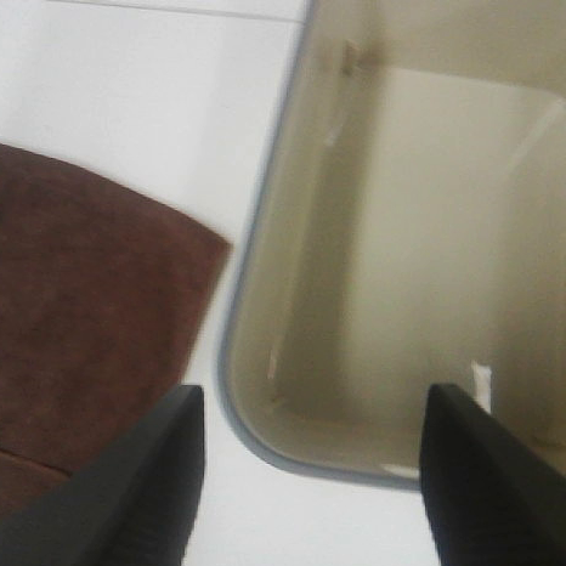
Compute the lateral displacement of the towel located at x=35, y=305 from the center of the fingertips. A rough figure will do.
18 cm left.
Suppose you drive the end effector forward by 50 cm. Would you still come up short of the towel located at x=35, y=305? Yes or no?
No.
